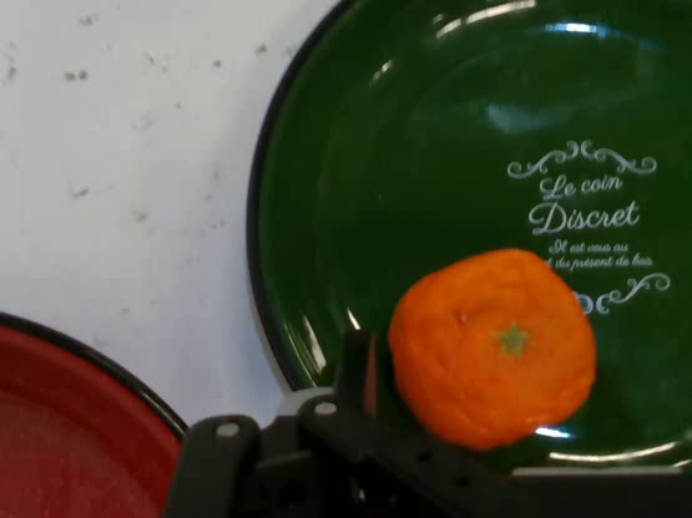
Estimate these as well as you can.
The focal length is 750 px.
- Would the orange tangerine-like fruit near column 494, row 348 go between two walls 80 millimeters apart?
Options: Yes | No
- Yes
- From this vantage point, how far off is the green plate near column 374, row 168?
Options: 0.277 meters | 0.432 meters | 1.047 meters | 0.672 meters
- 0.277 meters
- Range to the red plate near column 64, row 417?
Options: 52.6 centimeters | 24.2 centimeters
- 24.2 centimeters
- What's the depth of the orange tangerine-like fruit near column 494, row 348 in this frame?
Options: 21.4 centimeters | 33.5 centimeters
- 21.4 centimeters
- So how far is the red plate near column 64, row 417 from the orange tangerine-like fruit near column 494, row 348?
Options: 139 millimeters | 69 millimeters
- 139 millimeters
